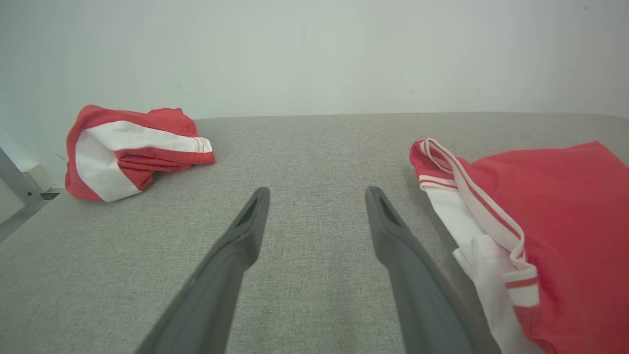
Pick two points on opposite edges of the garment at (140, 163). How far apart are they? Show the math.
Physical size ≈ 9.4 cm
Edge pixels: (139, 192), (142, 113)
Apparent size = √((142 - 139)² + (192 - 113)²) = 79 px
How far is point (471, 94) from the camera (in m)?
0.611
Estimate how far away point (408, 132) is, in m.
0.362
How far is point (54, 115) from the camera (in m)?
0.632
